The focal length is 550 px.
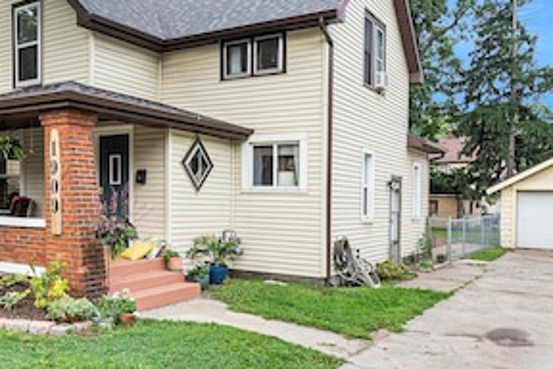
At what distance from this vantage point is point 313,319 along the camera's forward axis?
819 cm

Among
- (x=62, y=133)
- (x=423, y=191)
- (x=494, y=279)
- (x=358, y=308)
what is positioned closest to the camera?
(x=62, y=133)

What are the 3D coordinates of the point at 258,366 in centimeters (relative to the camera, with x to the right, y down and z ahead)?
(-22, 187, 564)

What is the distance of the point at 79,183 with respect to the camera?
24.1 feet

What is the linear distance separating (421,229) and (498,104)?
16.4 m

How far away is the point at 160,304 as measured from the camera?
829 cm

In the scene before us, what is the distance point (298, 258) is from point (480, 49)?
25.5m

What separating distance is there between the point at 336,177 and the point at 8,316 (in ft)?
24.2

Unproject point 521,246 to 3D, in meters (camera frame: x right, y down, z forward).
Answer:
(8.58, 2.41, 22.83)

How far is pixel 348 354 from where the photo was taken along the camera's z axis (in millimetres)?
6882

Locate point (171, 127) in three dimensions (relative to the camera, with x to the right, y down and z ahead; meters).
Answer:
(-1.91, -1.01, 9.70)

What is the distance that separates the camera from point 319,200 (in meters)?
11.4

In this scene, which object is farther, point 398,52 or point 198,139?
point 398,52

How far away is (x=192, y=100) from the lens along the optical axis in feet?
40.4

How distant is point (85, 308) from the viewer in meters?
6.48

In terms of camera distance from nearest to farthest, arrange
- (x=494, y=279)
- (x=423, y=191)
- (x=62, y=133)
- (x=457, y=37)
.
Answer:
(x=62, y=133)
(x=494, y=279)
(x=423, y=191)
(x=457, y=37)

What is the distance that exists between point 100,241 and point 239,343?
2.62 metres

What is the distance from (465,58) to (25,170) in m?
27.3

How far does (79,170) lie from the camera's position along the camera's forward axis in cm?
738

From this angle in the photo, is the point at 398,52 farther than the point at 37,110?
Yes

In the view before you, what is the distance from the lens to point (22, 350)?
5.11 m

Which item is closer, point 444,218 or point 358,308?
point 358,308

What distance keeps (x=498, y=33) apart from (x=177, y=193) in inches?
1087
